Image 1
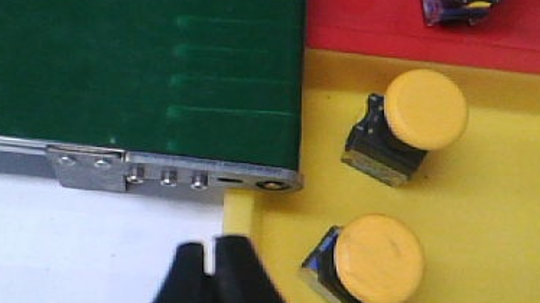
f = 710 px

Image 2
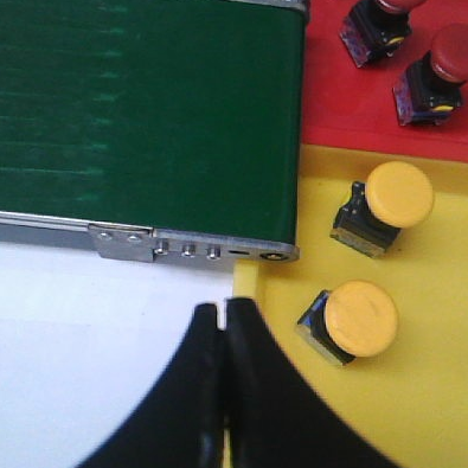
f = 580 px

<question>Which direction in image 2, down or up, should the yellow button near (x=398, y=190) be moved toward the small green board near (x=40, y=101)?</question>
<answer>Up.</answer>
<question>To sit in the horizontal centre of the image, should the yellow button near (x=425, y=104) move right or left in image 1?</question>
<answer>Left.</answer>
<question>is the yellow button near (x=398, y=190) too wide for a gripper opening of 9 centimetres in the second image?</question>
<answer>No.</answer>
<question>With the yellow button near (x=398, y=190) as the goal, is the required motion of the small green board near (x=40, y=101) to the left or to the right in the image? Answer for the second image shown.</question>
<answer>Right.</answer>
